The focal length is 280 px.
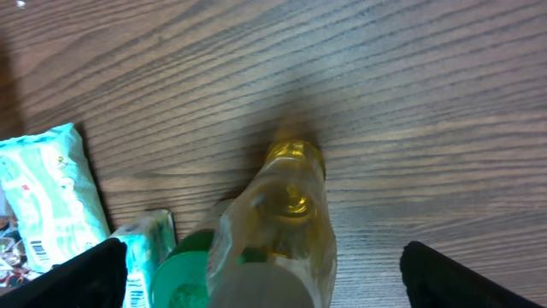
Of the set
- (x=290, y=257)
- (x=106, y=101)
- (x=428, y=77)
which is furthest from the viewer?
(x=106, y=101)

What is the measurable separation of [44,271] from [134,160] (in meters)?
0.137

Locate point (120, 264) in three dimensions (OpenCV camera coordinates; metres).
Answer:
(-0.050, 0.037, 0.092)

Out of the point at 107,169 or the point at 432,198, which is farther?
the point at 107,169

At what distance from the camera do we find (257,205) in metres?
0.095

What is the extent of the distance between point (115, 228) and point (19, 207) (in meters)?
0.076

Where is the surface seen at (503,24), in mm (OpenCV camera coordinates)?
(149, -82, 176)

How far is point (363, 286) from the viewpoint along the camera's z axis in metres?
0.223

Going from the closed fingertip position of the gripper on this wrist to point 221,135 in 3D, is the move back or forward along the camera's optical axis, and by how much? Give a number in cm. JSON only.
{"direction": "forward", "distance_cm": 12.3}

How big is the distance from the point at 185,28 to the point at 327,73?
111 mm

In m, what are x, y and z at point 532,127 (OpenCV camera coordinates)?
(0.176, -0.017, 0.184)

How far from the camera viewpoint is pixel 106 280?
8.3 centimetres

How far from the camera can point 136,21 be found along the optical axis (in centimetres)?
21.2

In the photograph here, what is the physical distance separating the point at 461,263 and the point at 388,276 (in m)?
0.054

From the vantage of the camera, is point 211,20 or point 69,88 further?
point 69,88

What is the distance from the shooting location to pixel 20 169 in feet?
0.717

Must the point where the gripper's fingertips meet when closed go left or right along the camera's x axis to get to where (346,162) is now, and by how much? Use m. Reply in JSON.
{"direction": "right", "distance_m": 0.057}

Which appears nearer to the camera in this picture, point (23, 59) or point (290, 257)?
point (290, 257)

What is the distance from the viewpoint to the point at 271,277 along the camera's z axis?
0.070 m

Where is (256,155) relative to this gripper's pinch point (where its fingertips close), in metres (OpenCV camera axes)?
(-0.011, -0.033, 0.122)

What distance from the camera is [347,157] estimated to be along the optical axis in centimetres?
20.6

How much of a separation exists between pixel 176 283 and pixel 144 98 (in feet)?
0.473

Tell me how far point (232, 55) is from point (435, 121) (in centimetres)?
15.3

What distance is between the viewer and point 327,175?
211 mm

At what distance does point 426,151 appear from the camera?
0.197 metres

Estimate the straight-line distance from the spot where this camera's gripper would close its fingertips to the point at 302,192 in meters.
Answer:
0.028

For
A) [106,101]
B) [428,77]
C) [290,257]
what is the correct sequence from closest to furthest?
[290,257], [428,77], [106,101]
